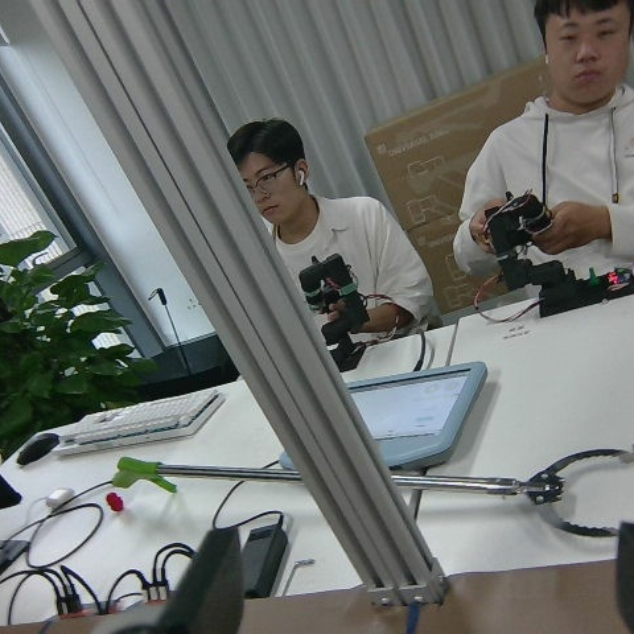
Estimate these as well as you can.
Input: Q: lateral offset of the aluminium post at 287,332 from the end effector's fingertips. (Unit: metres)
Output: 0.077 metres left
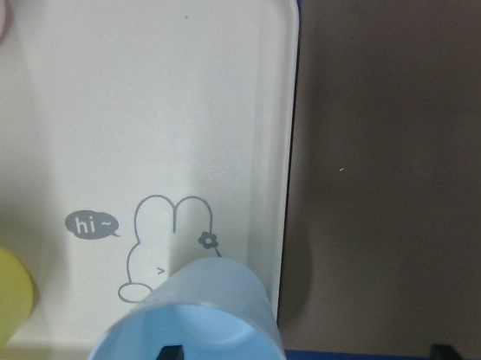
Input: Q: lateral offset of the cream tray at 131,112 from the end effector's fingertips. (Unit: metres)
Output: 0.089 metres left
